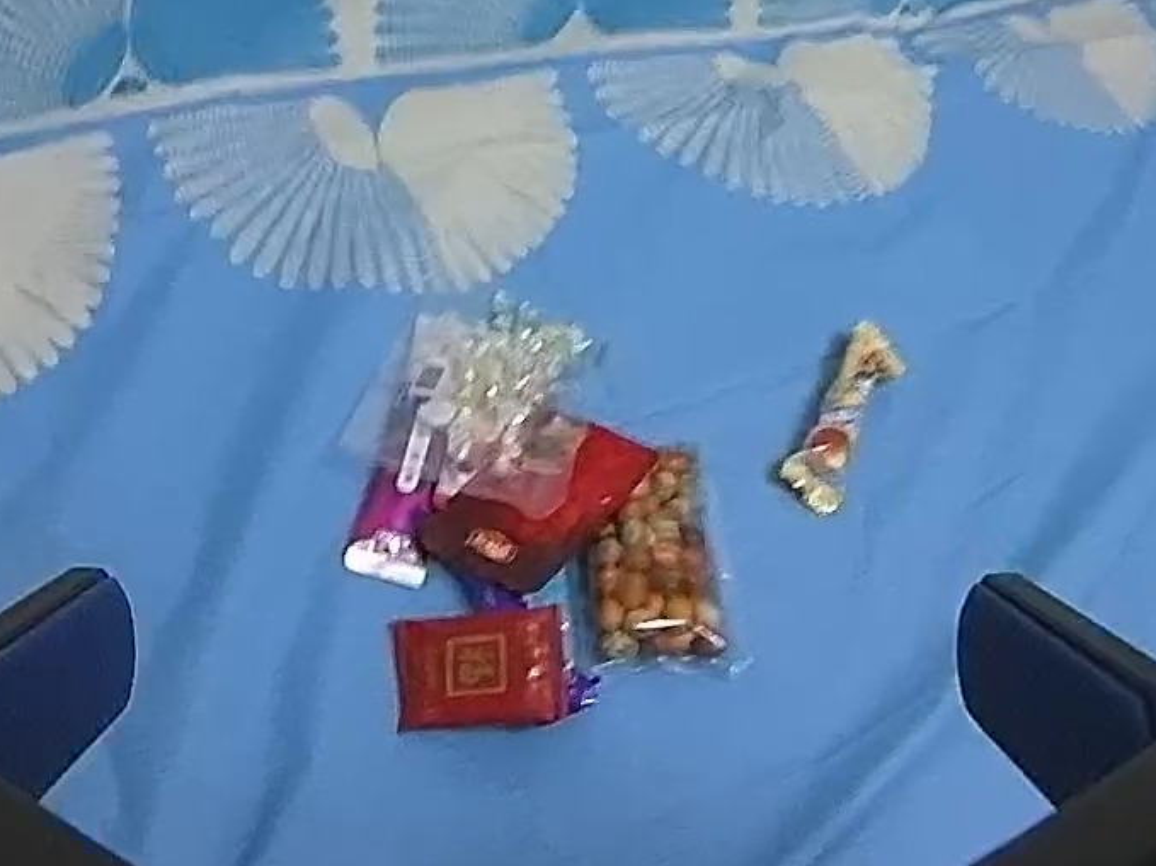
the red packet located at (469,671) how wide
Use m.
0.053 m
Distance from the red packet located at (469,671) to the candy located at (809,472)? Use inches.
9.1 in
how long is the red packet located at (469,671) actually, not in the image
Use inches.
3.2 in
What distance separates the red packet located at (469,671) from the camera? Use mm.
567 mm
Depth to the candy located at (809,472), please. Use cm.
69.1 cm
